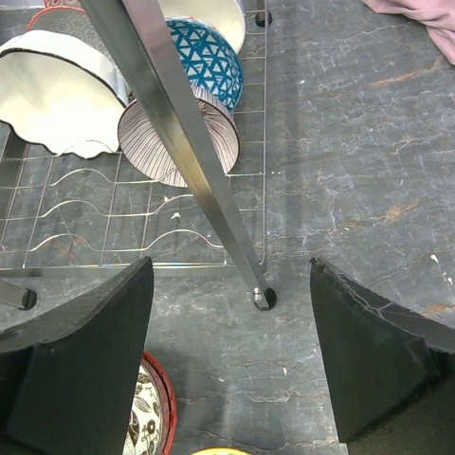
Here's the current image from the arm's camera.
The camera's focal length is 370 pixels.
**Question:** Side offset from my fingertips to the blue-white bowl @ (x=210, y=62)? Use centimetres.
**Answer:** left 2 centimetres

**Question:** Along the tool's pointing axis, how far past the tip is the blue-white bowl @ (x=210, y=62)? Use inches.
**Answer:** around 11 inches

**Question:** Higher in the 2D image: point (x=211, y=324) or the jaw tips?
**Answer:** the jaw tips

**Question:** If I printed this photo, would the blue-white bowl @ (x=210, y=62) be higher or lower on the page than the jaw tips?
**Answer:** higher

